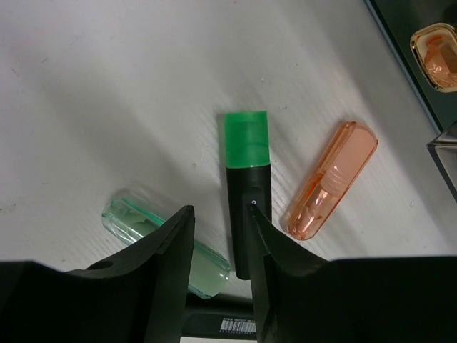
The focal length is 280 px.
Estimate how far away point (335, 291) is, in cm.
3.2
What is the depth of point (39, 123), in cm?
15.1
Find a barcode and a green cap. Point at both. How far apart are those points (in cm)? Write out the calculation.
Barcode: at (230, 325), depth ≈ 17.7 cm
Green cap: at (246, 128), depth ≈ 16.0 cm
Offset across the image ≈ 12.2 cm
Depth offset = 17.7 - 16.0 = 1.7 cm
Straight-line distance = sqrt(offset across the image^2 + depth offset^2) = sqrt(12.2^2 + 1.7^2) = 12.3 cm
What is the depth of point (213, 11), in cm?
16.0
